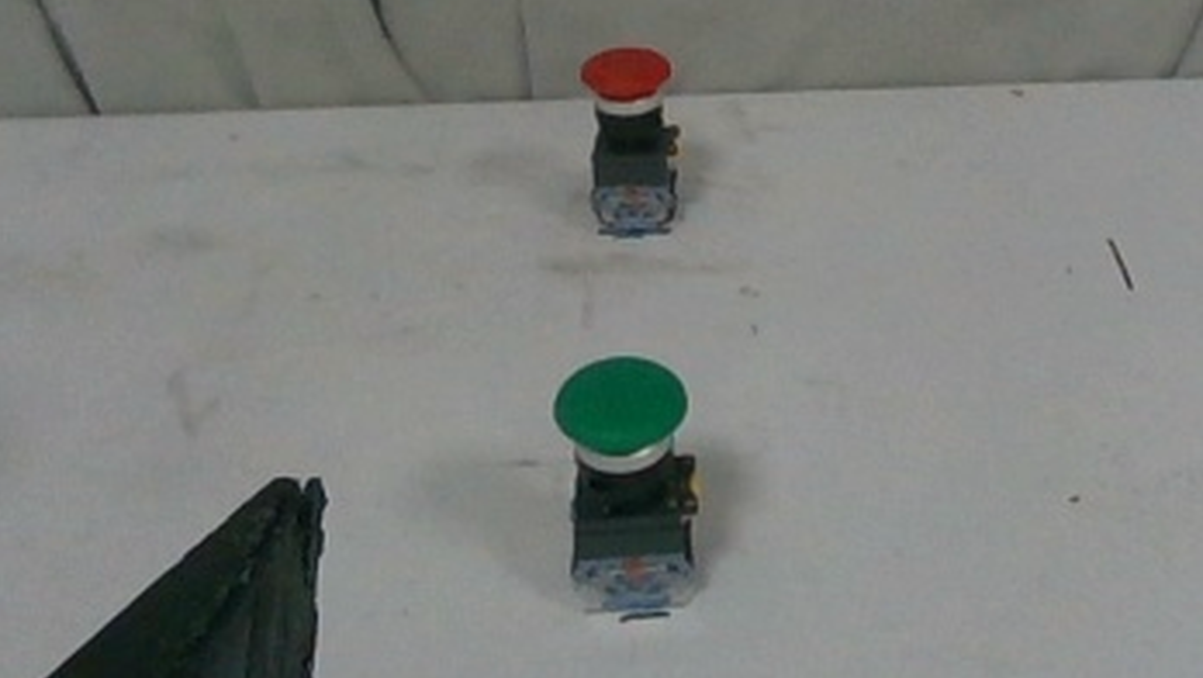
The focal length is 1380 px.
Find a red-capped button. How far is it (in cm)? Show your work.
Position in the image: (623, 74)
Edges: (582, 74), (668, 74)
Span in the image = 668 - 582 = 86 px
Real span ~ 3.6 cm
Distance = focal length * real span / span in the image = 1380 * 3.6 / 86 = 57.8 cm
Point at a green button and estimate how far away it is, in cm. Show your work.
Position in the image: (623, 402)
Edges: (564, 429), (678, 380)
Span in the image = sqrt((678 - 564)**2 + (429 - 380)**2) = 124 px
Real span ~ 3.6 cm
Distance = focal length * real span / span in the image = 1380 * 3.6 / 124 = 40.1 cm
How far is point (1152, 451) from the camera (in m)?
0.477
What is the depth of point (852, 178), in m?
0.638
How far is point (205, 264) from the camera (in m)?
0.594
